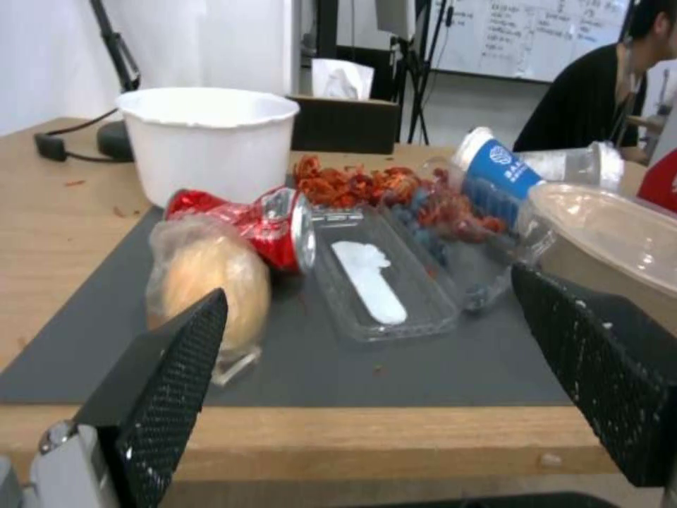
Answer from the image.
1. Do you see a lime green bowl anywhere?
No
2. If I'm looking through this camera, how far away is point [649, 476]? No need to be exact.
Approx. 7 centimeters
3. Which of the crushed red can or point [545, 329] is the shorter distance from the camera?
Point [545, 329]
